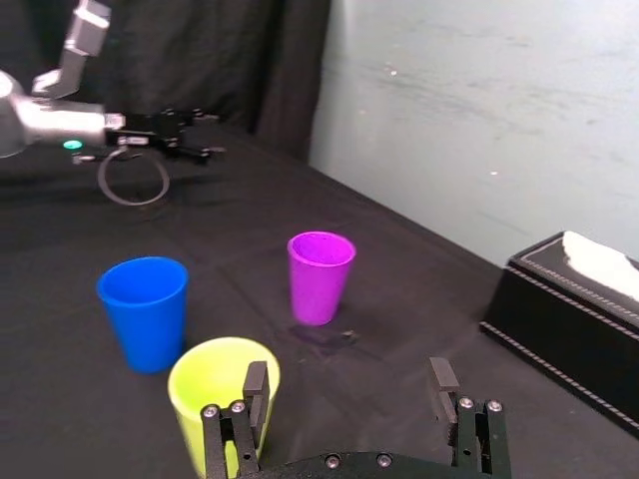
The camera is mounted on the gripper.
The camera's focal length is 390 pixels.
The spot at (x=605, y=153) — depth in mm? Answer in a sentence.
From the lens, the spot at (x=605, y=153) is about 640 millimeters away.
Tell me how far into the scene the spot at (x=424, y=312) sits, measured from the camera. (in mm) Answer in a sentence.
Along the camera's viewing axis, the spot at (x=424, y=312) is 446 millimeters out.
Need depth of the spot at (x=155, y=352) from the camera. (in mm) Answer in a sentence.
The z-distance from the camera to the spot at (x=155, y=352) is 317 millimeters.
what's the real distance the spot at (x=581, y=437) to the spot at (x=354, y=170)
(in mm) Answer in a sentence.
The estimated distance from the spot at (x=354, y=170) to the spot at (x=581, y=437) is 880 millimeters.
